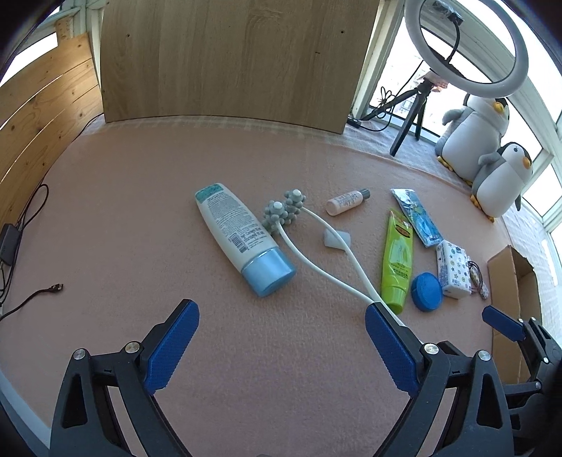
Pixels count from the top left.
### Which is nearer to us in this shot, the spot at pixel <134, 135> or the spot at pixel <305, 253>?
the spot at pixel <305, 253>

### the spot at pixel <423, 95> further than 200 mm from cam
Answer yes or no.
yes

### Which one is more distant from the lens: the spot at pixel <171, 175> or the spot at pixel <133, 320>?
the spot at pixel <171, 175>

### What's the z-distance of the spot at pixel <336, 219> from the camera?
about 263 mm

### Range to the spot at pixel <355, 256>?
about 240 mm

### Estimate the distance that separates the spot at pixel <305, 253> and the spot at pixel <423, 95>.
about 423 mm

